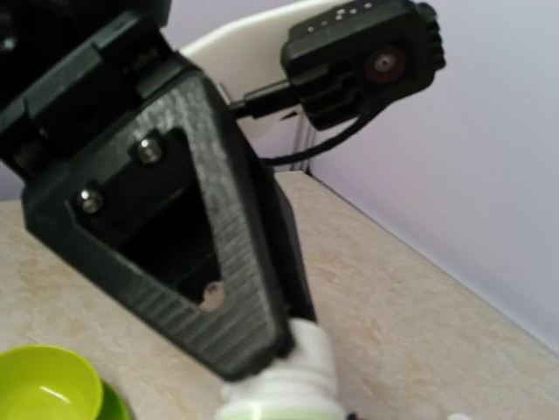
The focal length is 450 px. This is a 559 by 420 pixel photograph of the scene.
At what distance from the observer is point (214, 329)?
9.0cm

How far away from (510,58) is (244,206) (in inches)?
24.92

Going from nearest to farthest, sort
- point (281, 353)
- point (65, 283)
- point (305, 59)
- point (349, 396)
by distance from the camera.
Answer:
1. point (281, 353)
2. point (305, 59)
3. point (349, 396)
4. point (65, 283)

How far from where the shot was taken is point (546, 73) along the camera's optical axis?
0.542 metres

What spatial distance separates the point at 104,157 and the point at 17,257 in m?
0.517

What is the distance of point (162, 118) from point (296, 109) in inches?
2.50

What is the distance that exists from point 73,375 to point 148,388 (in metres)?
0.077

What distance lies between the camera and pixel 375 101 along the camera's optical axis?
155 millimetres

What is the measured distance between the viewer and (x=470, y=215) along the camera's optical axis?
67.8 cm

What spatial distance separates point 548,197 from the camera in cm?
56.4

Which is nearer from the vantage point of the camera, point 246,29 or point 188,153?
point 188,153

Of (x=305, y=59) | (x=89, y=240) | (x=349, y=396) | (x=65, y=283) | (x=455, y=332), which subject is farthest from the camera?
(x=455, y=332)

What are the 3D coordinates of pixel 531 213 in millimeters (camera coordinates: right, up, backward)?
(370, -4, -589)

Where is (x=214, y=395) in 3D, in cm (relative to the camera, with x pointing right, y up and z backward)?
(-5.9, -18.0, -41.2)

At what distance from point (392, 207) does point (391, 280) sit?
0.683ft

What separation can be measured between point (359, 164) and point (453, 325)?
1.322 ft

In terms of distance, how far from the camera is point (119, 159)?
0.374 feet

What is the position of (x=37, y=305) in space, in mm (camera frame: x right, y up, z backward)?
(-273, -109, -469)

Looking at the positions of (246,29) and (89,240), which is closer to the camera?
(89,240)

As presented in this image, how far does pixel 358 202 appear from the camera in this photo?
0.892m

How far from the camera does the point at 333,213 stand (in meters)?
0.806

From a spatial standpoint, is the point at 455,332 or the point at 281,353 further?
the point at 455,332

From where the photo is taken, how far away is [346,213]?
32.25 inches
